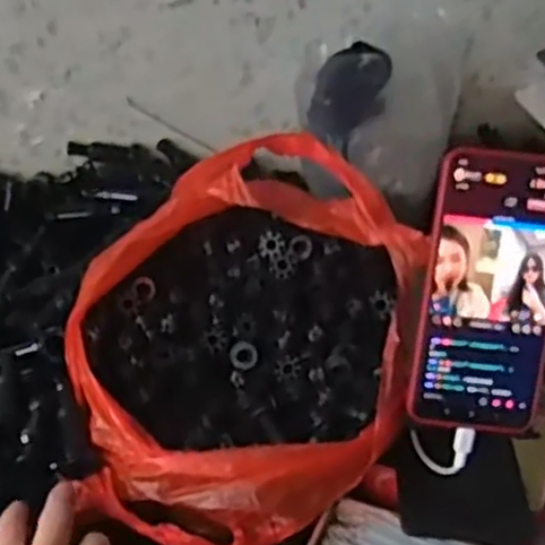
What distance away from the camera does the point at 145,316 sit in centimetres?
56.7

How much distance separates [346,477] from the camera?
1.635 ft

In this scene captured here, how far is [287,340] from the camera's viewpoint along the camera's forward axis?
556 mm

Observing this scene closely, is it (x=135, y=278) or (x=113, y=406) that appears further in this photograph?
(x=135, y=278)

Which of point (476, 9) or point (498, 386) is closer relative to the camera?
point (498, 386)

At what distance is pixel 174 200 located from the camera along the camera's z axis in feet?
1.84

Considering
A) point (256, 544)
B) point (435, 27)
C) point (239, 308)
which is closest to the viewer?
point (256, 544)

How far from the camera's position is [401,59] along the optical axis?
69.8 centimetres

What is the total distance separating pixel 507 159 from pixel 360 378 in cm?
16.2

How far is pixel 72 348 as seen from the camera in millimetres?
535

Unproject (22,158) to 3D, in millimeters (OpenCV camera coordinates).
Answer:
(-233, -105, 767)

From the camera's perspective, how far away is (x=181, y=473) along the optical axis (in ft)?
1.59

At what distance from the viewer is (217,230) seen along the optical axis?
23.98 inches

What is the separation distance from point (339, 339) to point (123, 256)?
0.16 meters

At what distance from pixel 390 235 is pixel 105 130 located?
1.155ft

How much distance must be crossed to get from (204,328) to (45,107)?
1.007 ft

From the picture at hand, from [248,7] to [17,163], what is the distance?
0.828ft

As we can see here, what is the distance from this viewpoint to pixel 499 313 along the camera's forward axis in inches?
19.84

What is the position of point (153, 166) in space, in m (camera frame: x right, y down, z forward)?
(-0.113, -0.099, 0.788)

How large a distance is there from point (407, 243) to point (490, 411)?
0.12 metres

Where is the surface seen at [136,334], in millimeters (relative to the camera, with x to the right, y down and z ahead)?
(-93, 42, 555)

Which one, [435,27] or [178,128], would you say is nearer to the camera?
[435,27]

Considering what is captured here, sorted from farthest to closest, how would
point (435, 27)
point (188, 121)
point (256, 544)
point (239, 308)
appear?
point (188, 121), point (435, 27), point (239, 308), point (256, 544)
